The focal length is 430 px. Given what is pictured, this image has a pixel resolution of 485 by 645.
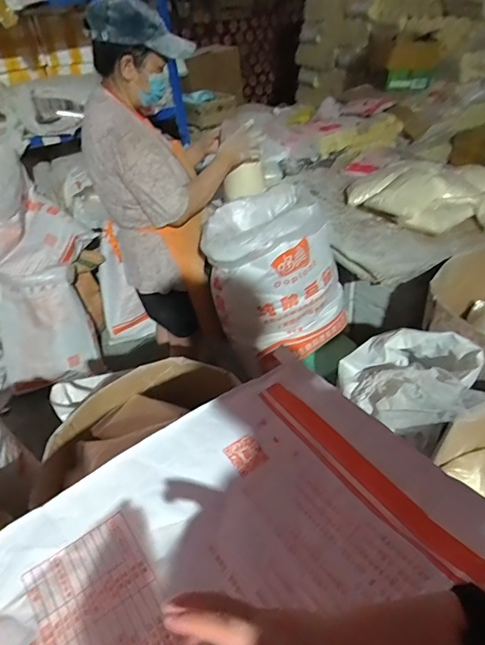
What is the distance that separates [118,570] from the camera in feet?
1.766

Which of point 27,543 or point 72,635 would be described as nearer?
point 72,635

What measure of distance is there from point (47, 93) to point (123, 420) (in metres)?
1.728

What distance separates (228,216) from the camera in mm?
1360

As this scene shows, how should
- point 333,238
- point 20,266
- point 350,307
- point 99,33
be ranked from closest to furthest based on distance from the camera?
1. point 99,33
2. point 333,238
3. point 350,307
4. point 20,266

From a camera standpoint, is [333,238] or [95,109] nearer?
[95,109]

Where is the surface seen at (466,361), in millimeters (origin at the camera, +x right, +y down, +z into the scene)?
(566, 98, 1083)

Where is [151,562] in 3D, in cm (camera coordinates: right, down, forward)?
(-11.4, 30.3, 54.6)

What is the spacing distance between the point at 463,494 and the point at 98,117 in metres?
1.206

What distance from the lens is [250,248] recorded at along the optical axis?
117.3 centimetres

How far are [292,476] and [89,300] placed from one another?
1932mm

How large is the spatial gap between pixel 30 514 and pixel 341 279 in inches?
44.95

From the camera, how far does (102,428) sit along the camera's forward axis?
1.054 metres

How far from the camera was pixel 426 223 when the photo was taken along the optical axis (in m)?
1.456

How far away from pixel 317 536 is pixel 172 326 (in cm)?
104.3

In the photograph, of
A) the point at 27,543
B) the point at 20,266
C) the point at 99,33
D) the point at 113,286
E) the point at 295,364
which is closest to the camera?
the point at 27,543

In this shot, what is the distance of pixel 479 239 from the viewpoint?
142.2cm

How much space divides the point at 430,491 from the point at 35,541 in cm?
51.5

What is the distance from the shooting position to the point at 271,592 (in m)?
0.511

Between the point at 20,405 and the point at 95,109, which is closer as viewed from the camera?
the point at 95,109

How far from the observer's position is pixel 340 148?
2410 millimetres

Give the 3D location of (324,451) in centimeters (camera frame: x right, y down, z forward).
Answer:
(12.2, 19.1, 64.1)

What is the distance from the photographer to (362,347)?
1.209 m
